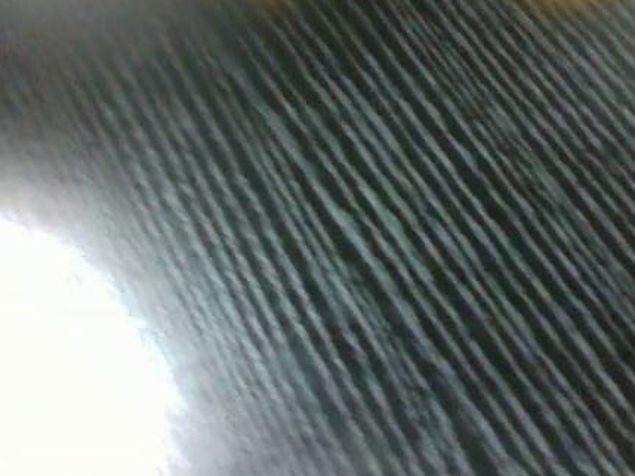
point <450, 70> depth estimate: 235 mm
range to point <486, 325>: 219 mm
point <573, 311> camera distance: 212 mm
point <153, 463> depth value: 241 mm
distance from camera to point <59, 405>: 254 mm
